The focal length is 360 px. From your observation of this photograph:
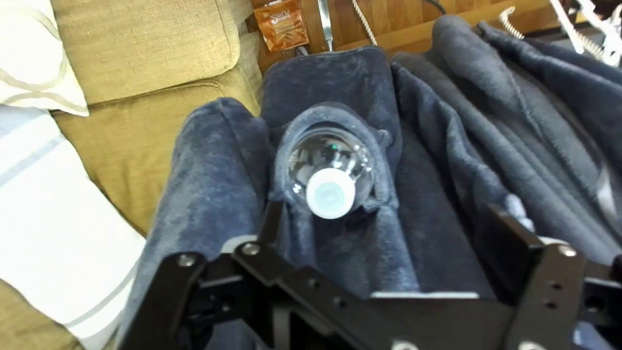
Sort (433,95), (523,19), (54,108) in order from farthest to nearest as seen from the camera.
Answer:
(523,19) > (54,108) > (433,95)

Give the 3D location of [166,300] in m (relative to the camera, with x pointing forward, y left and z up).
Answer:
(0.091, 0.038, -0.032)

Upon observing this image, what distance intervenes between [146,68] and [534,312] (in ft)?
2.694

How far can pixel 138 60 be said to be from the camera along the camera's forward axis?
0.740 m

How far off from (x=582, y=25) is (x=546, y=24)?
9.3 cm

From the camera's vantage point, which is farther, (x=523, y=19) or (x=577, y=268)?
(x=523, y=19)

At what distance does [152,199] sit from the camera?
3.133ft

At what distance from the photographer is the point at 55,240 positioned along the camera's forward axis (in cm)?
84.2

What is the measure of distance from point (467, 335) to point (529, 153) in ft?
1.149

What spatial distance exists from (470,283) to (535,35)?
1.047 meters

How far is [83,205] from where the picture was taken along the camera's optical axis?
35.07 inches

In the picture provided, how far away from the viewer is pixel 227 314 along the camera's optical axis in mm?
114

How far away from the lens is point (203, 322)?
11.0 centimetres

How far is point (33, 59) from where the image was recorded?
663 millimetres

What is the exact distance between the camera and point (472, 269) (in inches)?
9.64

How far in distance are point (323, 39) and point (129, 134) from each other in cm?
64.6

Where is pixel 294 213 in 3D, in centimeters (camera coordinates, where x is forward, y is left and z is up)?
(23.9, 1.3, -2.5)

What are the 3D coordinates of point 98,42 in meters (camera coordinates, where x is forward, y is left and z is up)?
(0.718, 0.432, 0.269)

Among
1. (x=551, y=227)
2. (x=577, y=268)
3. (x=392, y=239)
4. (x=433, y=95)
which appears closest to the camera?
(x=577, y=268)

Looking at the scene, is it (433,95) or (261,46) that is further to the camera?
(261,46)

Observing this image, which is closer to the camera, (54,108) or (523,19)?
(54,108)

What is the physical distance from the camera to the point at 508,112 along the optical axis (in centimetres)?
41.5

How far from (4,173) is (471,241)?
897mm
